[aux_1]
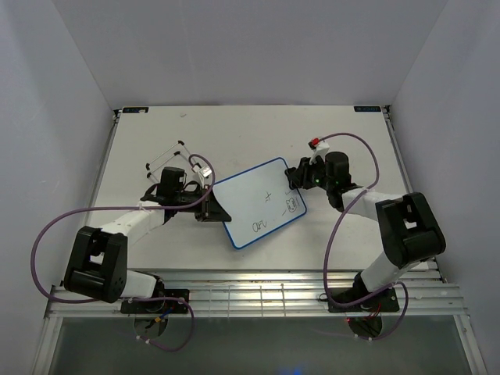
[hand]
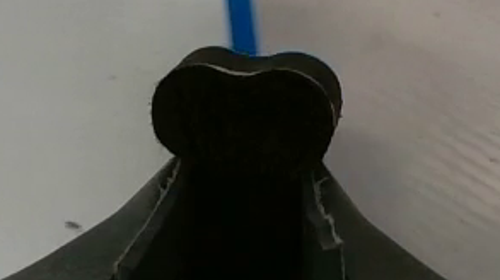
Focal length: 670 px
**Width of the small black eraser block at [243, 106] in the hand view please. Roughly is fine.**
Approximately 26 millimeters.

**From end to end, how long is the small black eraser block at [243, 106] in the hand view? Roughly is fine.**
Approximately 40 millimeters.

